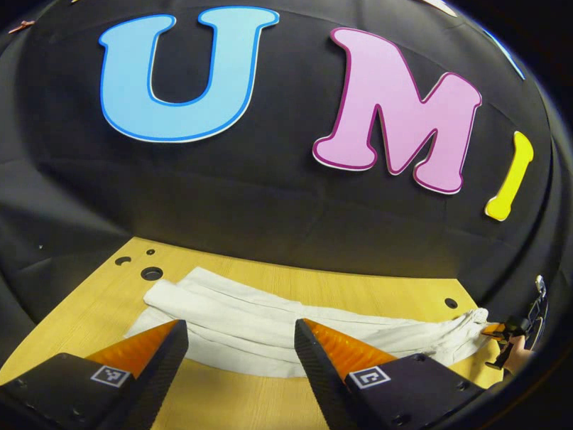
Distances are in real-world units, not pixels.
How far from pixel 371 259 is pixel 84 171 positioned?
2.386 ft

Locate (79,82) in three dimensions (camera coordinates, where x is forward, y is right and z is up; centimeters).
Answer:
(22.8, -38.6, 31.4)

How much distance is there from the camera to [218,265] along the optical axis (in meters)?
0.532

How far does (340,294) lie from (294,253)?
16.1 cm

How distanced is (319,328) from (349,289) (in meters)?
0.437

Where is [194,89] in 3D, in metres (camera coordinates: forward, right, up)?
(0.286, -0.132, 0.227)

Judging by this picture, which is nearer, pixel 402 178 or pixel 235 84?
pixel 235 84

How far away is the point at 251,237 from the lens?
49.5 centimetres

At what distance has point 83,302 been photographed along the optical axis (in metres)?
0.290

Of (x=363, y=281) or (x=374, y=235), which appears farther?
(x=363, y=281)

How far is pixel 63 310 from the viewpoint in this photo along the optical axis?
0.795 ft

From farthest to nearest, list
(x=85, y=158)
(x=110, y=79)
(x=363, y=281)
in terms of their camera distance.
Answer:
(x=363, y=281) → (x=85, y=158) → (x=110, y=79)

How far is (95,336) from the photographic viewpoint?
0.233 meters

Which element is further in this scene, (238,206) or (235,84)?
(238,206)

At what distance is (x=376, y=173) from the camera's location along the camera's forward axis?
0.372 metres

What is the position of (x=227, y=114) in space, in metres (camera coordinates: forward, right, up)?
(0.313, -0.084, 0.179)

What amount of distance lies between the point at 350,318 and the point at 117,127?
0.634 meters

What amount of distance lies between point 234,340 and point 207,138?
0.393m

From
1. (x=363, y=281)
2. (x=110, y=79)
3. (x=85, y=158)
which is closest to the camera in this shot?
(x=110, y=79)

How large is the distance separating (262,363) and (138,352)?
294 millimetres

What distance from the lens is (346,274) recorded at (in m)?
0.582

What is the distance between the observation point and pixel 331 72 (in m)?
0.281

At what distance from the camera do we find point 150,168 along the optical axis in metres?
0.370
